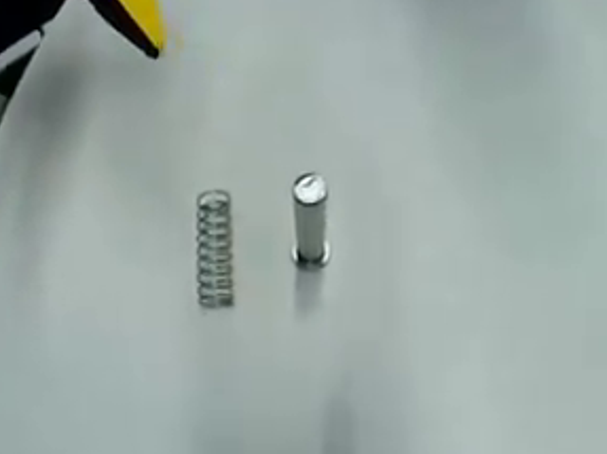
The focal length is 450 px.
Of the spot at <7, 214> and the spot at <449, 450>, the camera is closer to the spot at <449, 450>.
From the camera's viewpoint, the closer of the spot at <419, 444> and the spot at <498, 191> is the spot at <419, 444>.
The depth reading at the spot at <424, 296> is 18.8cm.
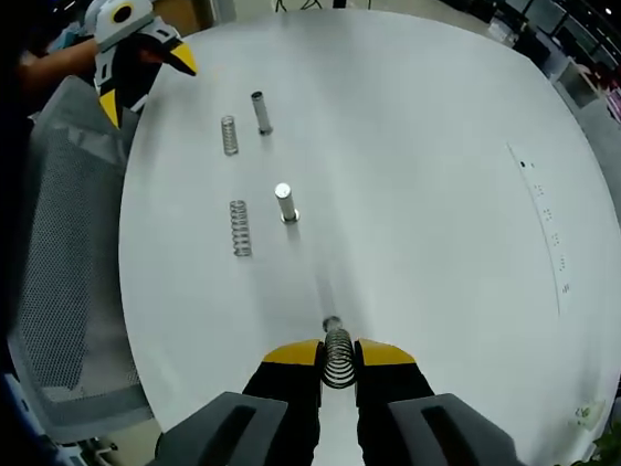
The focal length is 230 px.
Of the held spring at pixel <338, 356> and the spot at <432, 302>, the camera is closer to the held spring at pixel <338, 356>.
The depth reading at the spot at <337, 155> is 23.9cm.
